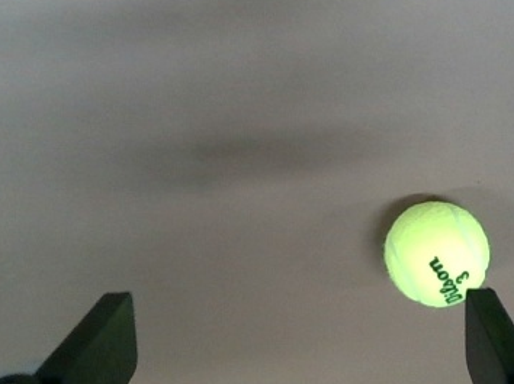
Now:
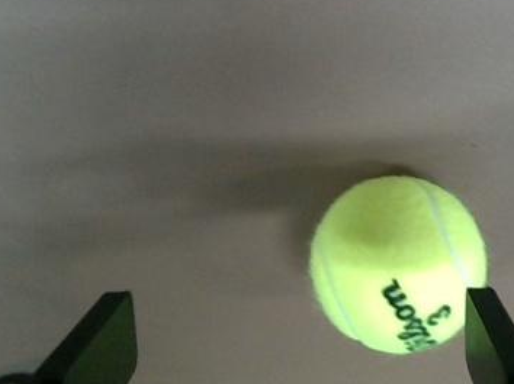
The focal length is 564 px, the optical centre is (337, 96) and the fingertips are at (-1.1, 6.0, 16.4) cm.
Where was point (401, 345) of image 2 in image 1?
[442, 298]
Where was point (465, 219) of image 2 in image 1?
[475, 224]
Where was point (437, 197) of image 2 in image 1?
[457, 212]
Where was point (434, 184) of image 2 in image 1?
[455, 205]
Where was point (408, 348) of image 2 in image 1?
[446, 300]
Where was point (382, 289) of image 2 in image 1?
[429, 262]
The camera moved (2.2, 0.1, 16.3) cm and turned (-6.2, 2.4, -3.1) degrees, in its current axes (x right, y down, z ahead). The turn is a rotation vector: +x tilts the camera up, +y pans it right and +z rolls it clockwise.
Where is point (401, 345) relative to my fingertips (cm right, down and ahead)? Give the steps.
Same point in image 1: (442, 298)
Lens distortion: small
With the camera's turn undone = (442, 298) rotated by (6.2, -2.4, 3.1) degrees = (406, 235)
Shift in y = 235 - 345 = -110 px
Pixels from centre = 235 - 96 = 139 px
Depth = (focal length * move down - pixels from centre * move ahead) / shift = (564 * 0.1 - 139 * 16.3) / (-110) = (56.4 - 2265.7) / (-110) = -2209.3 / (-110) = 20.1 cm
Right of the camera = (x - centre x) * depth / focal length = (401 - 337) * 20.1 / 564 = 2.3 cm
Down from the camera = (y - centre y) * depth / focal length = (345 - 96) * 20.1 / 564 = 8.9 cm
Offset = (right, down, depth) - fingertips = (2.3, 8.9, 20.1) - (-1.1, 6.0, 16.4) = (3.4, 2.9, 3.7) cm
Is that point where the fingertips would close? no
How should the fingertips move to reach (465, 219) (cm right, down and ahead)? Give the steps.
Same point in image 1: (475, 224)
Lens distortion: small
With the camera's turn undone = (475, 224) rotated by (6.2, -2.4, 3.1) degrees = (443, 167)
Shift in y = 167 - 219 = -52 px
Pixels from centre = 167 - 96 = 71 px
Depth = (focal length * move down - pixels from centre * move ahead) / shift = (564 * 0.1 - 71 * 16.3) / (-52) = (56.4 - 1157.3) / (-52) = -1100.9 / (-52) = 21.2 cm
Right of the camera = (x - centre x) * depth / focal length = (465 - 337) * 21.2 / 564 = 4.8 cm
Down from the camera = (y - centre y) * depth / focal length = (219 - 96) * 21.2 / 564 = 4.6 cm
Offset = (right, down, depth) - fingertips = (4.8, 4.6, 21.2) - (-1.1, 6.0, 16.4) = (5.9, -1.4, 4.8) cm
Is that point where the fingertips would close? no
